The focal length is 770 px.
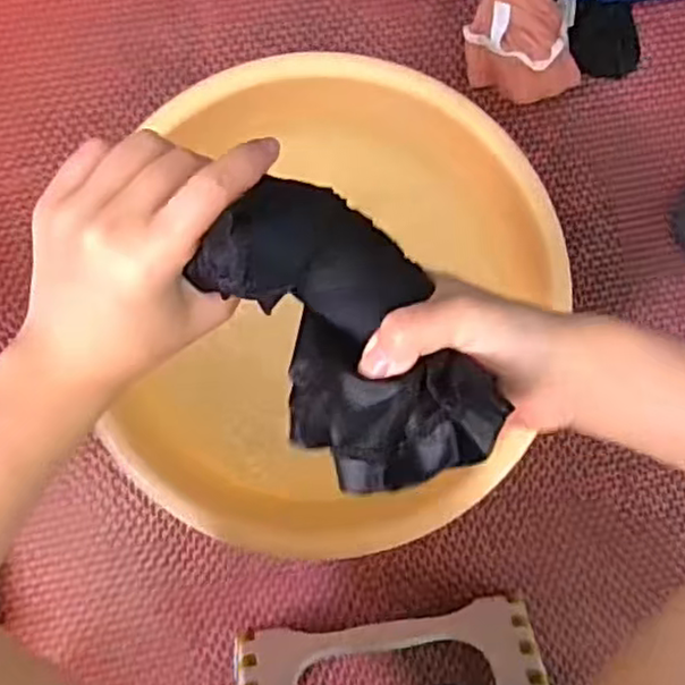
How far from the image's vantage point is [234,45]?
68.7cm

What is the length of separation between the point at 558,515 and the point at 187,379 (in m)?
0.35

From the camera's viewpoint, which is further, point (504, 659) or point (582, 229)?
point (582, 229)

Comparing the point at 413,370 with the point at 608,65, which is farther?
the point at 608,65

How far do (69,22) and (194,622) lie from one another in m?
0.55

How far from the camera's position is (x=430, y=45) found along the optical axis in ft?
2.24

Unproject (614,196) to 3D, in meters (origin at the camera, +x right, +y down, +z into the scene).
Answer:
(0.254, -0.136, 0.697)

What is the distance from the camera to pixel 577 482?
2.321ft

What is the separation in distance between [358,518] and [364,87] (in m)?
0.33

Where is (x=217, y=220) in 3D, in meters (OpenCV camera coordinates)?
(-0.047, -0.047, 0.290)

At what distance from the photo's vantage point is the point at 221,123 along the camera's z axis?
0.56 meters

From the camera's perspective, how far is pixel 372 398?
312 millimetres

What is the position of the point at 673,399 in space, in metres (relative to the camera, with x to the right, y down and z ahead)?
(0.137, 0.023, 0.319)

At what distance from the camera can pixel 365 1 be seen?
0.68 metres

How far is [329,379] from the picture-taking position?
1.064 feet

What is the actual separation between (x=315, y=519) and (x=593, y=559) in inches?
10.79

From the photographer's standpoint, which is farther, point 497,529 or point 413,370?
point 497,529

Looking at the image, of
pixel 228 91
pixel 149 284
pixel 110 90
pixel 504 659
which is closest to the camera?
pixel 149 284

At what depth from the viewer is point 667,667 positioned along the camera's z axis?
0.40 metres

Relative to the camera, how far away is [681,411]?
31.9cm

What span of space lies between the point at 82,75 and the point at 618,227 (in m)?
0.51

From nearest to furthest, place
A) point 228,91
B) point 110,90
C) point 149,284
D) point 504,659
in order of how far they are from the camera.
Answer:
point 149,284, point 228,91, point 504,659, point 110,90

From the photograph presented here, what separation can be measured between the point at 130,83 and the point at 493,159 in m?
0.34
